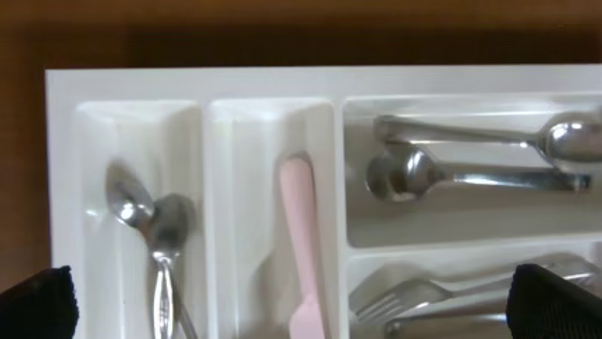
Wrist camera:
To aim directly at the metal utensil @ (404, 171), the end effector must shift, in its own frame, down.
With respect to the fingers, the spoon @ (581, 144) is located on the right.
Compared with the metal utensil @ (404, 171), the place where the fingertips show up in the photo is lower.
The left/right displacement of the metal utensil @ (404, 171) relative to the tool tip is 7.8 cm right.
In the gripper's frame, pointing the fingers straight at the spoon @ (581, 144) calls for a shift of 21.6 cm right and 8.9 cm down.
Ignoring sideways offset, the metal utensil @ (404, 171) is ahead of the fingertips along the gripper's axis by 21.1 cm.
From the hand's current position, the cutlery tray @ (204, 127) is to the left.
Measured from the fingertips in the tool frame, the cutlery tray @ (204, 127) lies 5.7 cm left, 5.5 cm down and 19.0 cm forward.
